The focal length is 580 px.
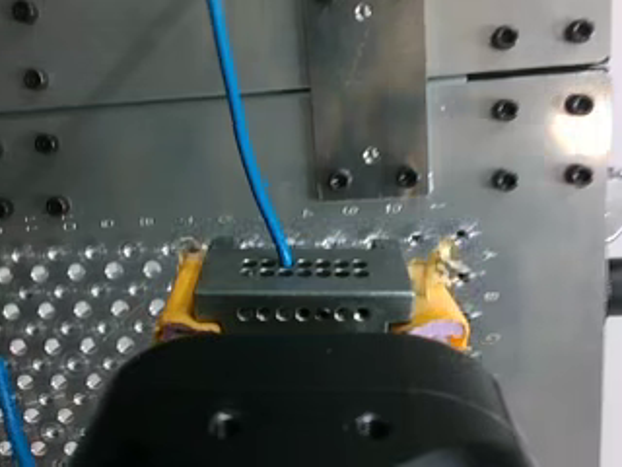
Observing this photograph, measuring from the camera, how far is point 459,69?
25.6cm

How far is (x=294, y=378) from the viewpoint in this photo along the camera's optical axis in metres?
0.081

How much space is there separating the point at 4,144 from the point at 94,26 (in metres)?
0.075

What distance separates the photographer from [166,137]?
277 mm

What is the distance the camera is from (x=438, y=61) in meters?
0.256

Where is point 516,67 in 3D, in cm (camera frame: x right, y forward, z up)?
(8.8, 25.3, 7.1)

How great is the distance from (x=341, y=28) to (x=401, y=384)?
0.675 feet

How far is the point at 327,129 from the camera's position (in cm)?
26.4

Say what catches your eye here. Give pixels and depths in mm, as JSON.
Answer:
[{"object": "connector", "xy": [300, 290], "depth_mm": 115}]

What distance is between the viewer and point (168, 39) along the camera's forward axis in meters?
0.268

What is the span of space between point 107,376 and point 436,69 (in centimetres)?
22.5

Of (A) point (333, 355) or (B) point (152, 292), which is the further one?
(B) point (152, 292)

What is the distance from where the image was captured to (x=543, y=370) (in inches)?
10.93

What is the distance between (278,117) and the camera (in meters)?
0.269

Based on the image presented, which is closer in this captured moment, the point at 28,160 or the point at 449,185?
the point at 449,185

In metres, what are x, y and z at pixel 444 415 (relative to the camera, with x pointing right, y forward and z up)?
(0.017, 0.075, -0.023)

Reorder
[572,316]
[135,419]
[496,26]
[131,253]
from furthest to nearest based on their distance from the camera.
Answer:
[131,253] → [572,316] → [496,26] → [135,419]

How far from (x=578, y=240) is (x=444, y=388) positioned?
0.212 meters
